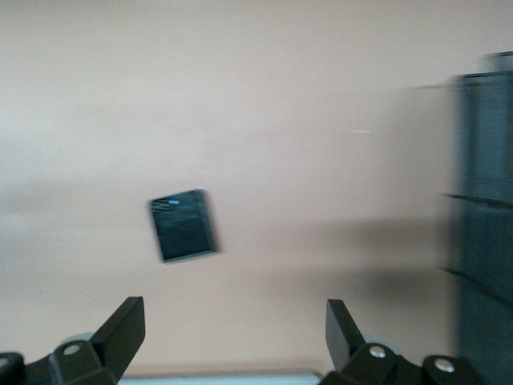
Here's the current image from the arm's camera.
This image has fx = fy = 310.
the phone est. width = 7.4 centimeters
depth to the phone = 40.0 centimeters
